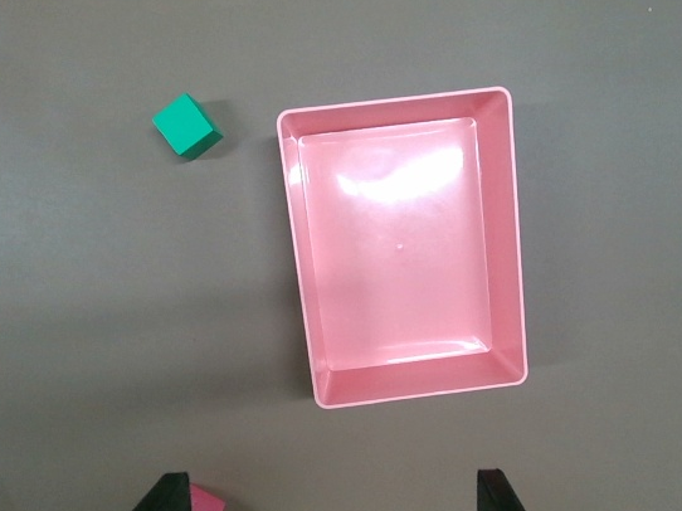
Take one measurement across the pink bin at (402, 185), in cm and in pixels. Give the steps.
Actual size ≈ 32.5 cm
Edges: (392, 100), (424, 394)
Size in the image = √((424 − 392)² + (394 − 100)²) = 296 px
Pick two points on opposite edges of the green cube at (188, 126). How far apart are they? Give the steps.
Actual size ≈ 5.2 cm
Edges: (169, 142), (205, 113)
Size in the image = √((205 − 169)² + (142 − 113)²) = 46 px
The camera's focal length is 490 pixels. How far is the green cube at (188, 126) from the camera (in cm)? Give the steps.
Distance from the camera = focal length × actual size / size in the image = 490 × 5.2 / 46 = 55.4 cm
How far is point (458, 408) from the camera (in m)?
0.657
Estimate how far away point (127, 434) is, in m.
0.646
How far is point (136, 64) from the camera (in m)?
0.565
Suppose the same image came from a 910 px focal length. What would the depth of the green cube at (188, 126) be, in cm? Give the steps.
Distance from the camera = focal length × actual size / size in the image = 910 × 5.2 / 46 = 102.9 cm
